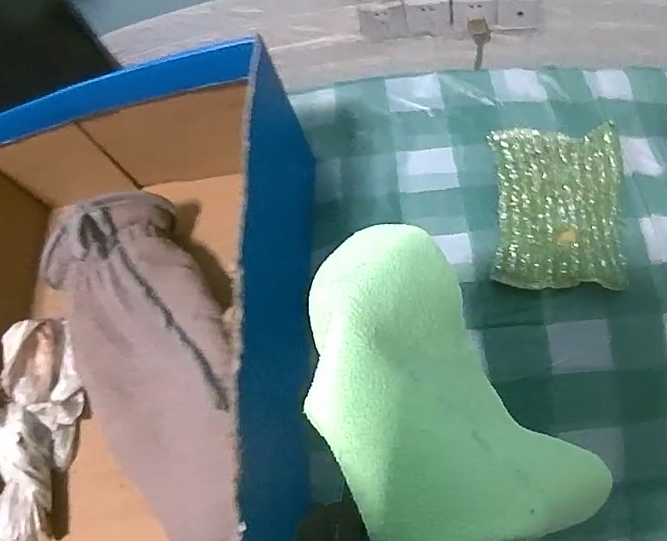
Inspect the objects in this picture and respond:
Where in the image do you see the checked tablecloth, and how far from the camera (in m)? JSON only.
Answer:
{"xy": [606, 352], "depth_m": 0.246}

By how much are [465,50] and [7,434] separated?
99.8 centimetres

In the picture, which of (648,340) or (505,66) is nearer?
(648,340)

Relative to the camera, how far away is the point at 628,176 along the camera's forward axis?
0.918 feet

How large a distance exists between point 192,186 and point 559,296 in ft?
0.782

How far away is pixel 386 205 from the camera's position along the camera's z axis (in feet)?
0.994

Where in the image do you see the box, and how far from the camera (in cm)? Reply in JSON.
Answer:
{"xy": [274, 284], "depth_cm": 21.9}

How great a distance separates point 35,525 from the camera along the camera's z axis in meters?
0.251

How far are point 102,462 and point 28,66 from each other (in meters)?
0.715

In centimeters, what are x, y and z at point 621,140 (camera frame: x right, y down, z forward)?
(17.9, -8.8, 28.9)

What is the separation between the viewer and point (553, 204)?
0.887 ft

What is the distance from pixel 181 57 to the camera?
0.231m

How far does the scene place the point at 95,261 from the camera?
0.893 feet

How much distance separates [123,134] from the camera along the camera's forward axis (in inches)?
11.32

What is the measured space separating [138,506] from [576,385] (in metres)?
0.255

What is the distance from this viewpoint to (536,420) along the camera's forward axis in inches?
9.53

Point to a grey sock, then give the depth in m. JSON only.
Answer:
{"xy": [146, 352], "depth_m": 0.251}

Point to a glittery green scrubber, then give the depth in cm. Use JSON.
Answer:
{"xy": [559, 211], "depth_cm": 26.8}

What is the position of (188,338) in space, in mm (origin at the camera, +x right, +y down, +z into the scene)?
(-72, 32, 249)

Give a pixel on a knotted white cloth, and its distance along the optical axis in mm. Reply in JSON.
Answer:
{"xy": [31, 429], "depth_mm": 266}

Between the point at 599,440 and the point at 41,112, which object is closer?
the point at 599,440

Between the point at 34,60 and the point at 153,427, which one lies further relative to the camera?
the point at 34,60
